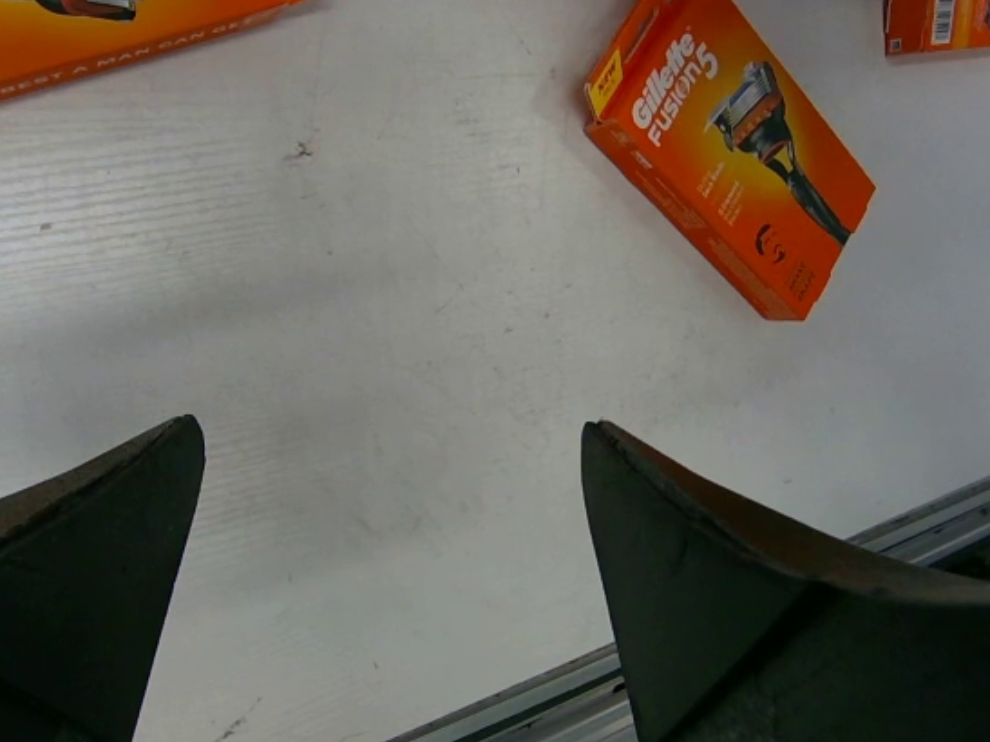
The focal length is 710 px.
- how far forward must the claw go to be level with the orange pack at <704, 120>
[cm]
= 24.5
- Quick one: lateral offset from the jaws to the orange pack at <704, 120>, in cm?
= 15.0 to the right
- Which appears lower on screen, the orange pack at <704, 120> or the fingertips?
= the fingertips
